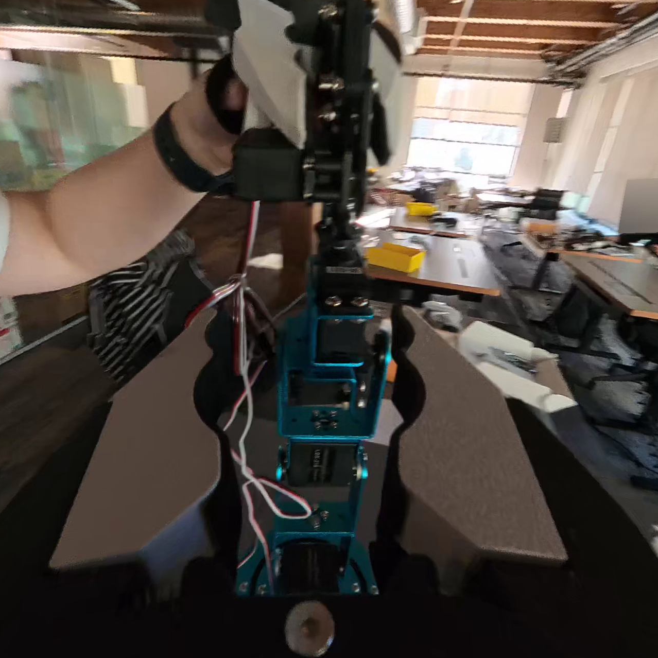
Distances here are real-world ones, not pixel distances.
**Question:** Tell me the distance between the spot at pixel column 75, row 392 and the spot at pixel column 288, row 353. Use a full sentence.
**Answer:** The spot at pixel column 75, row 392 and the spot at pixel column 288, row 353 are 8.6 feet apart.

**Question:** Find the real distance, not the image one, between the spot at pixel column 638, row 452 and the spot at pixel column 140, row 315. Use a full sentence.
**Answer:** Measured in 3D, the distance from the spot at pixel column 638, row 452 to the spot at pixel column 140, row 315 is 8.8 feet.

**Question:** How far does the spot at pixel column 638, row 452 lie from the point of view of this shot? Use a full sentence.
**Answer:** The camera depth at the spot at pixel column 638, row 452 is 7.7 feet.

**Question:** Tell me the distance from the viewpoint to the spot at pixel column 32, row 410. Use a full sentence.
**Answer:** The camera is separated from the spot at pixel column 32, row 410 by 7.1 feet.

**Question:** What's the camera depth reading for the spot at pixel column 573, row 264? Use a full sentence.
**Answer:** The estimated depth of the spot at pixel column 573, row 264 from the camera is 9.7 feet.

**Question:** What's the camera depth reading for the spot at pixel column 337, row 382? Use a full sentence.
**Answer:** The camera depth at the spot at pixel column 337, row 382 is 0.6 feet.

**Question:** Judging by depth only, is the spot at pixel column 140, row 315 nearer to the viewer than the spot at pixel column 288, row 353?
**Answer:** no

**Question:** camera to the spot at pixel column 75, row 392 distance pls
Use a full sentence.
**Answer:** The spot at pixel column 75, row 392 lies at roughly 7.7 feet from the camera.

